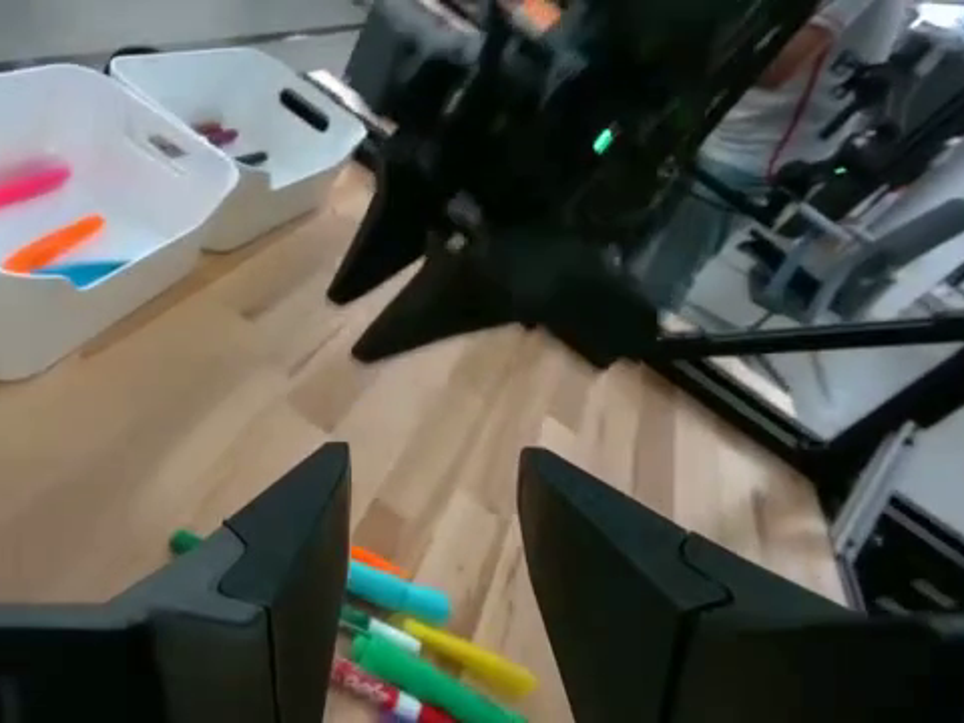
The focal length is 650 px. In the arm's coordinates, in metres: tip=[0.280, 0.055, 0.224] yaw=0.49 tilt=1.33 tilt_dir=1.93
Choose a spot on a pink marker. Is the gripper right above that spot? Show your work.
Pink marker: at (37, 181)
Where the gripper would land: below the picture
Gap right in the picture ≈ -0.186 m
Gap up in the picture ≈ 0.345 m
Picture right, in the arm's axes = (cos(yaw), sin(yaw)) = (cos(0.49), sin(0.49)) = (0.882, 0.471)
Picture up, in the arm's axes = (-sin(yaw), cos(yaw)) = (-0.471, 0.882)
Move = gap right × picture right + gap up × picture up = -0.186 × (0.882, 0.471) + 0.345 × (-0.471, 0.882) = (-0.327, 0.217) m
New position = tip + move = (0.280, 0.055) + (-0.327, 0.217) = (-0.047, 0.272) m
Length of the move = √((-0.327)² + 0.217²) = 0.392 m
Lined up (within 0.02 m)? 0.392 ≥ 0.02, so no
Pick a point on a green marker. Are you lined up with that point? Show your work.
Green marker: at (408, 671)
Where the gripper would land: below the picture
Gap right in the picture ≈ 0.103 m
Gap up in the picture ≈ 0.093 m
Picture right, in the arm's axes = (cos(yaw), sin(yaw)) = (cos(0.49), sin(0.49)) = (0.882, 0.471)
Picture up, in the arm's axes = (-sin(yaw), cos(yaw)) = (-0.471, 0.882)
Move = gap right × picture right + gap up × picture up = 0.103 × (0.882, 0.471) + 0.093 × (-0.471, 0.882) = (0.047, 0.131) m
New position = tip + move = (0.280, 0.055) + (0.047, 0.131) = (0.327, 0.186) m
Length of the move = √(0.047² + 0.131²) = 0.139 m
Lined up (within 0.02 m)? 0.139 ≥ 0.02, so no
